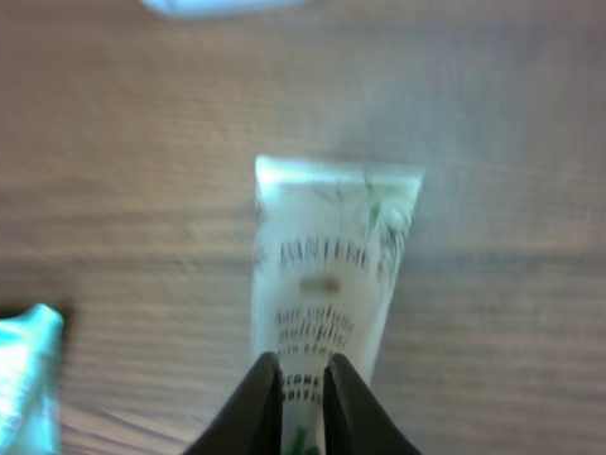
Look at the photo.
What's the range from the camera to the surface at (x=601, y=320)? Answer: 18 cm
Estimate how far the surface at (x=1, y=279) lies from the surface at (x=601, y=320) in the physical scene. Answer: 30 cm
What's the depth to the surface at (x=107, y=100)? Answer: 21 cm
